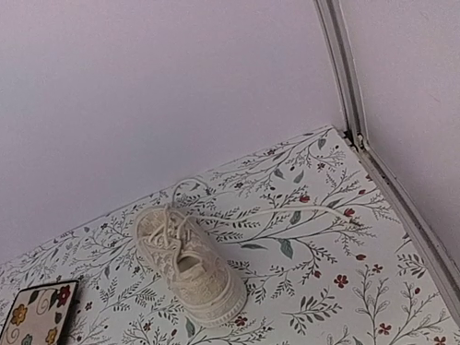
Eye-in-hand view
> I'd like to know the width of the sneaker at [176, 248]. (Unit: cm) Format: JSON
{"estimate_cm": 7.1}
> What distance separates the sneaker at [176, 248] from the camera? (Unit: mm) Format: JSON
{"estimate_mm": 402}
